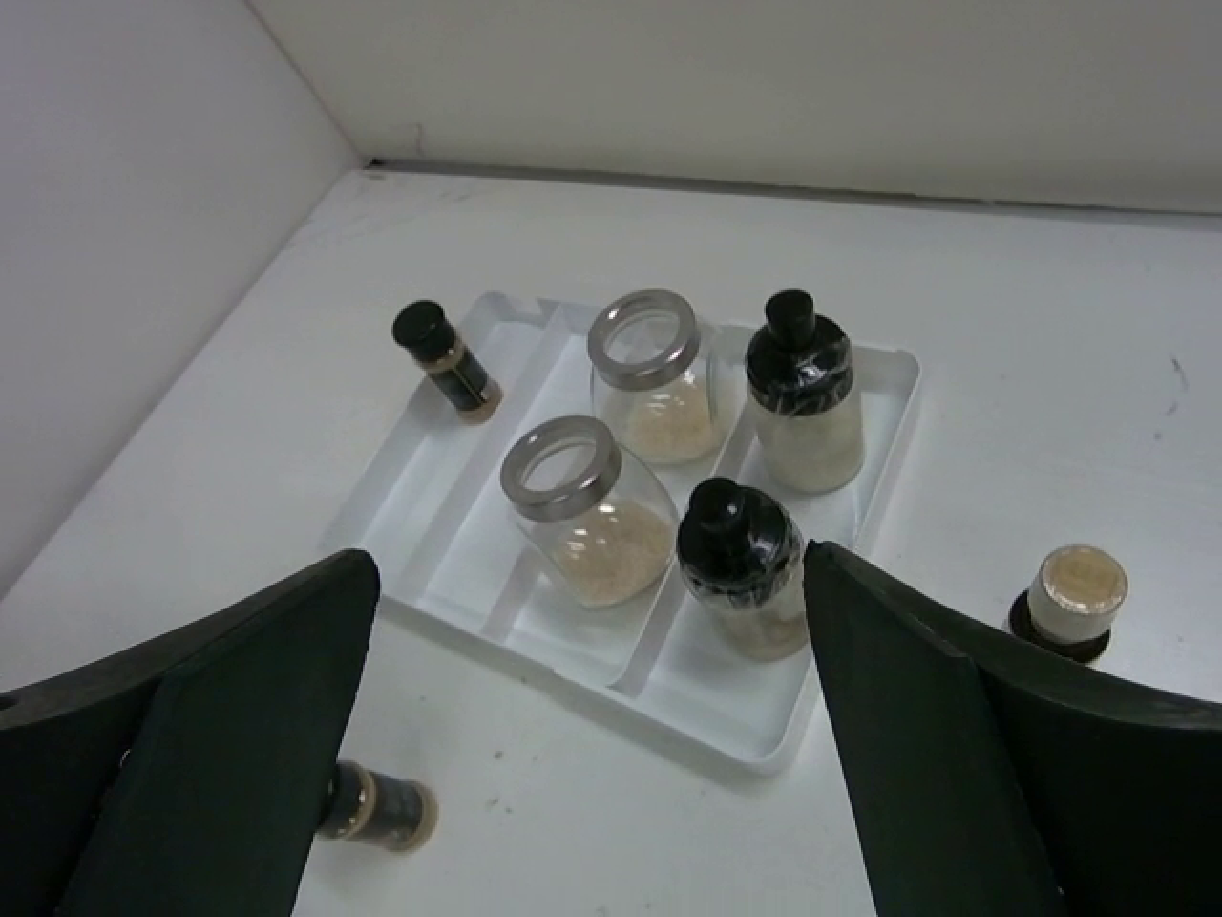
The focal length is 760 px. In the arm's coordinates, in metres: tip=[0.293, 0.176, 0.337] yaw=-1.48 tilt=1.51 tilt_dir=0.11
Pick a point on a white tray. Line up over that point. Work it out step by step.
White tray: at (426, 511)
Where the gripper would land: (789, 840)
Error right in the picture ≈ -0.238 m
Error up in the picture ≈ 0.241 m
Picture right, in the arm's axes = (cos(yaw), sin(yaw)) = (cos(-1.48), sin(-1.48)) = (0.091, -0.996)
Picture up, in the arm's axes = (-sin(yaw), cos(yaw)) = (0.996, 0.091)
Move = error right × picture right + error up × picture up = -0.238 × (0.091, -0.996) + 0.241 × (0.996, 0.091) = (0.218, 0.259) m
New position = tip + move = (0.293, 0.176) + (0.218, 0.259) = (0.511, 0.435) m
Length of the move = √(0.218² + 0.259²) = 0.339 m
Lined up before moving (within 0.02 m)? 0.339 ≥ 0.02, so no
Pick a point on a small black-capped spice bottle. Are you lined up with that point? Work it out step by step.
Small black-capped spice bottle: at (422, 329)
Where the gripper would land: (789, 840)
Error right in the picture ≈ -0.191 m
Error up in the picture ≈ 0.313 m
Picture right, in the arm's axes = (cos(yaw), sin(yaw)) = (cos(-1.48), sin(-1.48)) = (0.091, -0.996)
Picture up, in the arm's axes = (-sin(yaw), cos(yaw)) = (0.996, 0.091)
Move = error right × picture right + error up × picture up = -0.191 × (0.091, -0.996) + 0.313 × (0.996, 0.091) = (0.294, 0.219) m
New position = tip + move = (0.293, 0.176) + (0.294, 0.219) = (0.587, 0.395) m
Length of the move = √(0.294² + 0.219²) = 0.367 m
Lined up (within 0.02 m)? 0.367 ≥ 0.02, so no
